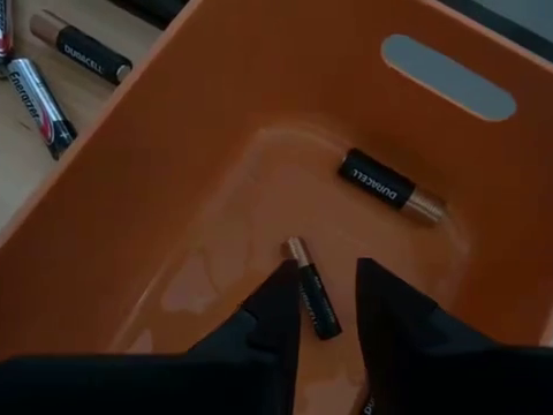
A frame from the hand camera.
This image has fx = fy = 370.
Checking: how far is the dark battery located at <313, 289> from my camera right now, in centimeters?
15.2 centimeters
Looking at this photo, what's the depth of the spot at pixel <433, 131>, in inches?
5.5 inches
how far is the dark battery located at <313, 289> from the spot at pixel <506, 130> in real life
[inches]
3.5 inches
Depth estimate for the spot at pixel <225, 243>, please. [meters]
0.164 meters
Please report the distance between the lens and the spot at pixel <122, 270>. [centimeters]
13.6 centimeters
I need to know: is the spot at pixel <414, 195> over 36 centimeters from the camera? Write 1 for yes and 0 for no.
0
